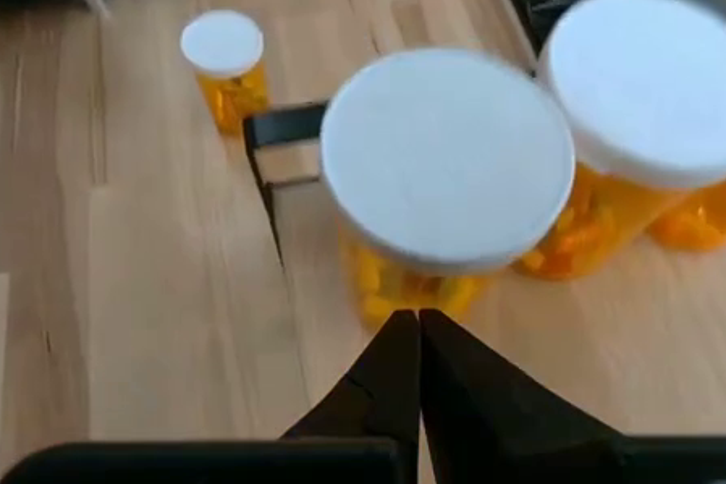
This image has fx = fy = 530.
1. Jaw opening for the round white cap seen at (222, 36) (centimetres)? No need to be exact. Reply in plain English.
Measured across, the round white cap seen at (222, 36) comes to 4 cm.
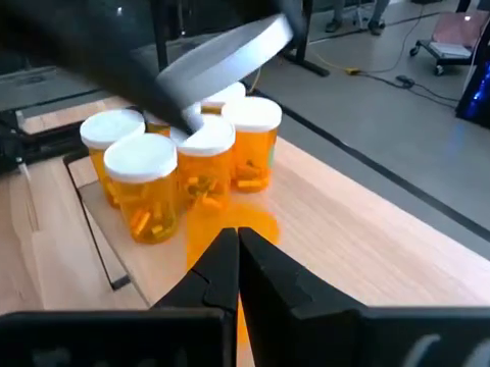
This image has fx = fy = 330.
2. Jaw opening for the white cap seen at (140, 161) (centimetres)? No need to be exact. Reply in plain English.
Measured across, the white cap seen at (140, 161) comes to 4 cm.
